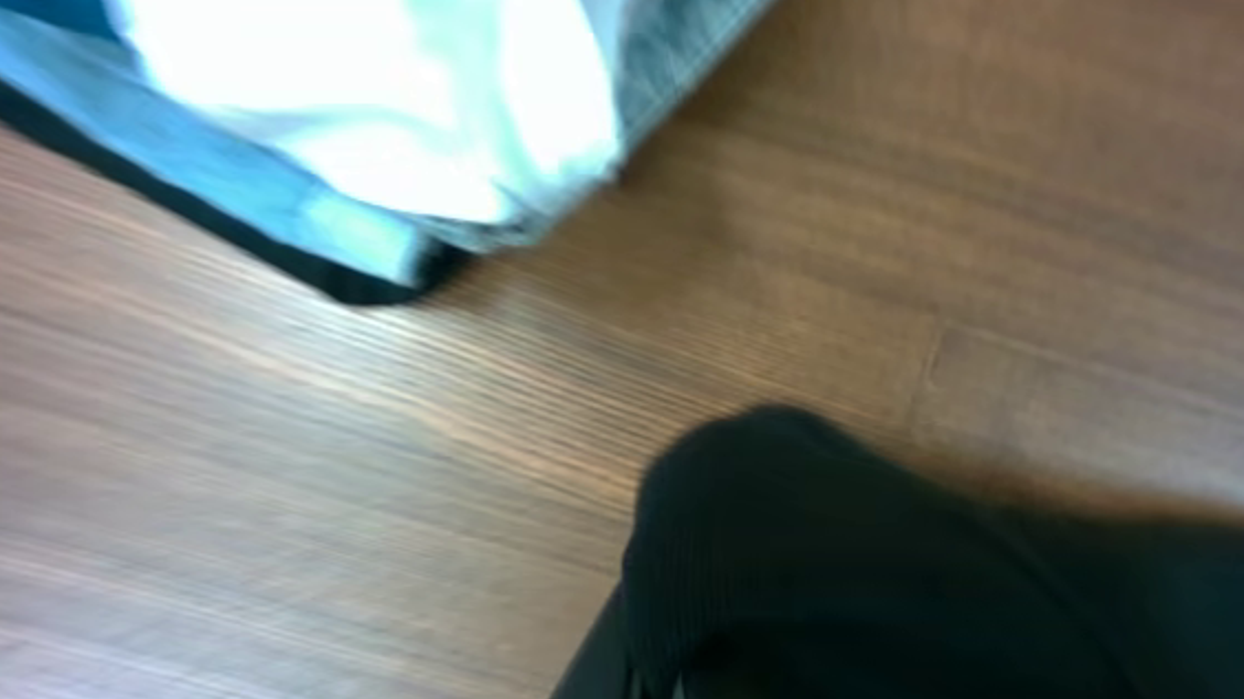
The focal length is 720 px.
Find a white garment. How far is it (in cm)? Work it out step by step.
Pixel: (415, 73)
Endpoints: (168, 93), (612, 93)
Size in the image = 612 − 168 = 444 px
True size ≈ 8.1 cm
Distance from the camera = focal length × true size / size in the image = 720 × 8.1 / 444 = 13.1 cm
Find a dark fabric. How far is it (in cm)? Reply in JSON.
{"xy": [945, 625], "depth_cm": 25.0}
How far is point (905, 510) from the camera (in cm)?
25.1
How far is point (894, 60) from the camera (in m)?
0.261
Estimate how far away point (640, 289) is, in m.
0.251
